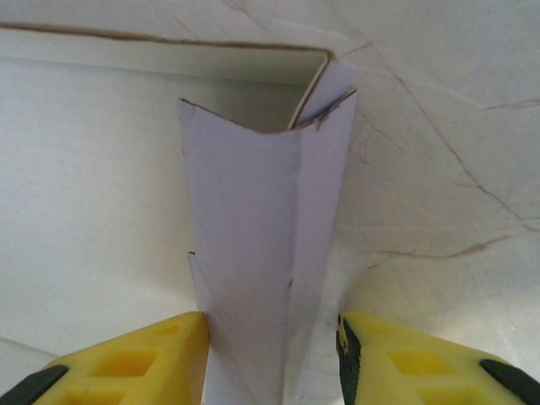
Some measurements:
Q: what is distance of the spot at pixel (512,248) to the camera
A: It's 7.1 centimeters away.
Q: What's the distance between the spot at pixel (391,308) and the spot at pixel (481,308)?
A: 2.1 centimeters
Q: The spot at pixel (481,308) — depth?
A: Estimated at 8.0 centimeters.
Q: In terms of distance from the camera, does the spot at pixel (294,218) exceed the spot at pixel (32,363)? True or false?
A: False.
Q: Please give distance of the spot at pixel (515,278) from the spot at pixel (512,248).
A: About 0.8 centimeters, straight-line.
